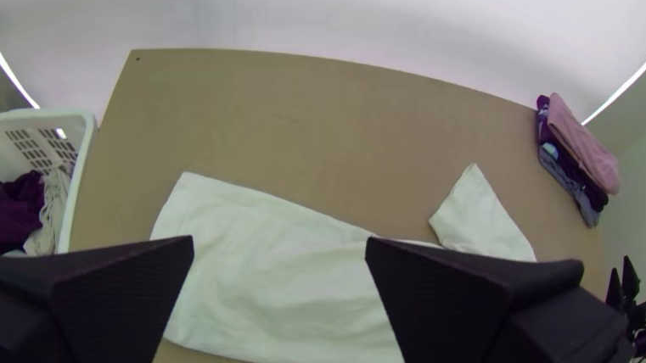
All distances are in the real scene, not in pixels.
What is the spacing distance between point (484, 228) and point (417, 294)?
1.405 ft

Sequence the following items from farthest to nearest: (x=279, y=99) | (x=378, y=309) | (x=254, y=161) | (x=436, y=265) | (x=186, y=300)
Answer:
(x=279, y=99), (x=254, y=161), (x=378, y=309), (x=186, y=300), (x=436, y=265)

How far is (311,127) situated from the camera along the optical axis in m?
0.435

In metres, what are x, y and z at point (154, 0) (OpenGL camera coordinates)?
(-0.273, 0.309, -0.364)

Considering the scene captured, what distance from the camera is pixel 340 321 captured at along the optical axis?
0.317m

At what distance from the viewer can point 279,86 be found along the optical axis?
452mm

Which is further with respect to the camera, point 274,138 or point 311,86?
point 311,86

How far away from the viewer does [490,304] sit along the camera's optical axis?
5.1cm

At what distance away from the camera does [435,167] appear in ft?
1.518

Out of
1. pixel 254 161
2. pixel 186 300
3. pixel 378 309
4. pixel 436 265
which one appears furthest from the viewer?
pixel 254 161

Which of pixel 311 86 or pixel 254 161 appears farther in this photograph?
pixel 311 86

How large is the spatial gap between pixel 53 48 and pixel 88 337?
69.8 centimetres

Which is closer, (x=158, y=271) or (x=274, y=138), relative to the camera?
(x=158, y=271)

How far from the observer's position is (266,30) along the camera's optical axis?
47.0 cm

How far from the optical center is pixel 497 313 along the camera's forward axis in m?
0.049

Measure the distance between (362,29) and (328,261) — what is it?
40.4 cm

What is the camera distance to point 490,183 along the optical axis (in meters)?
0.483

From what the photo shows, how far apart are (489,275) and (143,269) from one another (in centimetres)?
8.5

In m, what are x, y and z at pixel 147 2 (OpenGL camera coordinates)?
(-0.289, 0.310, -0.363)

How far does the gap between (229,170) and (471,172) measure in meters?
0.400

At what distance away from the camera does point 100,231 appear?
0.304 meters

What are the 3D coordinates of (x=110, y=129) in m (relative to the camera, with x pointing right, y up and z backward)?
(-0.322, 0.079, -0.357)

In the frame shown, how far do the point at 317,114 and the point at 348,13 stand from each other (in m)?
0.195
